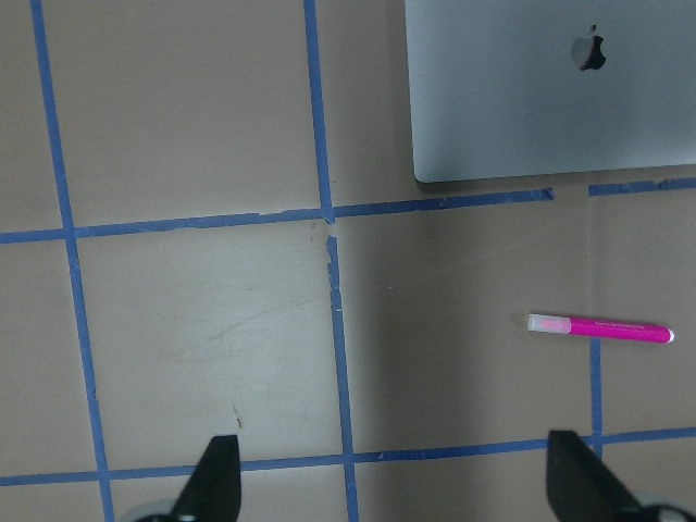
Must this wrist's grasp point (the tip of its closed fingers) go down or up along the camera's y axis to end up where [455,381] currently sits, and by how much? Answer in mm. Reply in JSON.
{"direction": "down", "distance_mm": 55}

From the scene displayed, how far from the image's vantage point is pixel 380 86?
0.449 meters

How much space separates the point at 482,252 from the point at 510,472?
219 millimetres

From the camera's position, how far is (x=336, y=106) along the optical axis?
45.1 cm

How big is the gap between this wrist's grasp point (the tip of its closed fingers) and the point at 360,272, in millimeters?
313

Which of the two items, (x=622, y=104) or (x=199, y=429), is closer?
(x=622, y=104)

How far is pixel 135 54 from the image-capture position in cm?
44.7

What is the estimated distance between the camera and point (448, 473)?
0.493 m

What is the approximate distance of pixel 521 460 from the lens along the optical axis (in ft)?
1.612

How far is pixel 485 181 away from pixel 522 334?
0.148 meters

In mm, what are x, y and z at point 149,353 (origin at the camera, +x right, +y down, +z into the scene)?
(-192, 87, 481)

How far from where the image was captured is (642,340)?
474 millimetres

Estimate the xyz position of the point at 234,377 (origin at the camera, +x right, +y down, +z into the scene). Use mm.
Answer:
(-112, 110, 483)

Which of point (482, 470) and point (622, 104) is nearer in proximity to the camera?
point (622, 104)

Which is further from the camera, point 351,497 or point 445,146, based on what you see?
point 351,497

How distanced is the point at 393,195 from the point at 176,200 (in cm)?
19.8

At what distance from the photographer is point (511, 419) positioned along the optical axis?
486 mm

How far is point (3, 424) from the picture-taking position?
1.609 feet

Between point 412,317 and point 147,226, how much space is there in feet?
0.854

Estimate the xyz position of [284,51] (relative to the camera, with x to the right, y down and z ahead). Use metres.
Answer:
(-0.059, -0.187, 0.445)

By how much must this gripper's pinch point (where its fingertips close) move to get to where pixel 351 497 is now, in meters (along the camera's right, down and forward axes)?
(-0.012, 0.174, 0.337)

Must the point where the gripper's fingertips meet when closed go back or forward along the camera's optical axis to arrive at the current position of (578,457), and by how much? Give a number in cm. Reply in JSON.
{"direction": "back", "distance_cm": 3.4}

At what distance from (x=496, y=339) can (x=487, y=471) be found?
13.2 cm

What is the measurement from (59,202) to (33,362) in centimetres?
15.7

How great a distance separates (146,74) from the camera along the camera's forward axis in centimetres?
44.9
